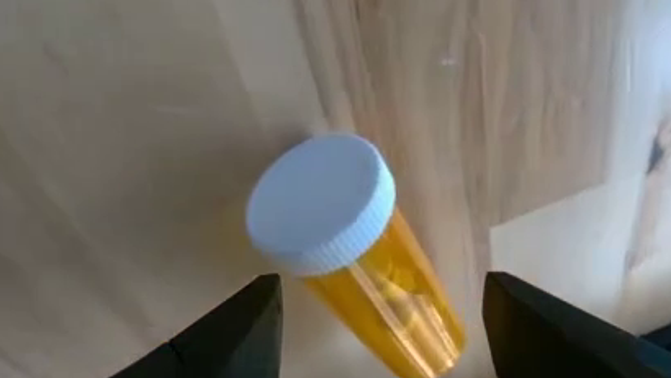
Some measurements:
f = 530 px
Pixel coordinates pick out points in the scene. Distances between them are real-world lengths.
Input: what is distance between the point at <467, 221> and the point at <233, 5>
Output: 7.8 cm
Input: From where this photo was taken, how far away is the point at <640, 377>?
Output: 6.3 cm
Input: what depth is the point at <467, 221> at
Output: 13.4 cm
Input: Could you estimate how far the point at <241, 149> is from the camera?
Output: 10.2 cm
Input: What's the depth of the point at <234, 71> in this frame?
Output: 9.3 cm
